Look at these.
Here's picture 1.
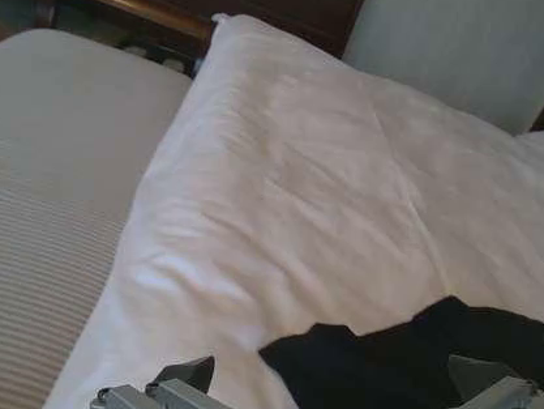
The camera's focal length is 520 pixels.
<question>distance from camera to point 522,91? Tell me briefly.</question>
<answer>Depth: 352.3 cm.</answer>
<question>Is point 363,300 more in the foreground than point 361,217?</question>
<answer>yep</answer>
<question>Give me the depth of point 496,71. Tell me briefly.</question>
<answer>Looks like 346.0 cm.</answer>
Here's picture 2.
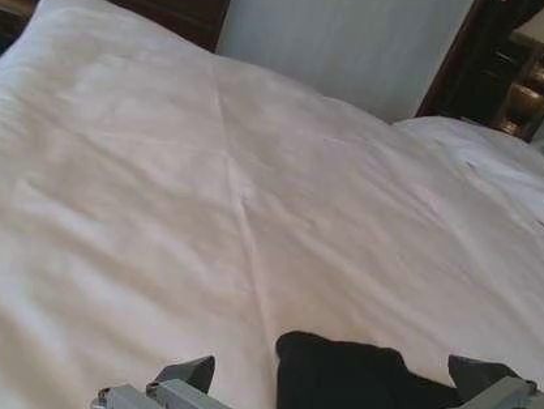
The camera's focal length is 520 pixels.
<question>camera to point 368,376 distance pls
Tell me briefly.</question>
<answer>It's roughly 37.8 cm from the lens.</answer>
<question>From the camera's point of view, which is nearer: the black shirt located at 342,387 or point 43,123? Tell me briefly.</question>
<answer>That's the black shirt located at 342,387.</answer>
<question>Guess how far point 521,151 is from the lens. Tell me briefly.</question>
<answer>155.6 cm.</answer>
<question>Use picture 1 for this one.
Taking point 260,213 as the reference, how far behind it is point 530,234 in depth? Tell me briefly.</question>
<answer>Point 530,234 sits 23.9 cm further back.</answer>
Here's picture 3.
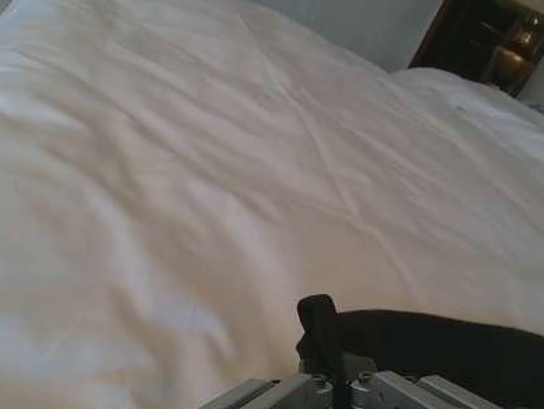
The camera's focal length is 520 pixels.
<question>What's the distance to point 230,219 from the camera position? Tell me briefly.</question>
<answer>32.9 cm from the camera.</answer>
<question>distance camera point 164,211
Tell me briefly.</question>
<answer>It's roughly 30.8 cm from the lens.</answer>
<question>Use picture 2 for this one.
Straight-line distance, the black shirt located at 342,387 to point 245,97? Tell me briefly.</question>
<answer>Roughly 75.2 cm.</answer>
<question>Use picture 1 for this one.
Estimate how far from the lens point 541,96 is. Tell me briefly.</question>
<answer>I'd say 353.0 cm.</answer>
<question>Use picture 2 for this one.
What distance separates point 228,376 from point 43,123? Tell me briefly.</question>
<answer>About 41.8 cm, straight-line.</answer>
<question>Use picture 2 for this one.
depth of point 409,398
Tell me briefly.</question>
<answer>Around 37.7 cm.</answer>
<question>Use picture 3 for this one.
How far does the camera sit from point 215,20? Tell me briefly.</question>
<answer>About 87.9 cm.</answer>
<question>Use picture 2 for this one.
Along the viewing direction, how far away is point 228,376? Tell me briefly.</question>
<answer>It's about 34.8 cm away.</answer>
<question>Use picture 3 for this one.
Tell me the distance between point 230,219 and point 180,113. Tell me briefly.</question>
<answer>17.5 cm or so.</answer>
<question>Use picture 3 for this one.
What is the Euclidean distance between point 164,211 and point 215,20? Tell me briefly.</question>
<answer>Straight line: 64.8 cm.</answer>
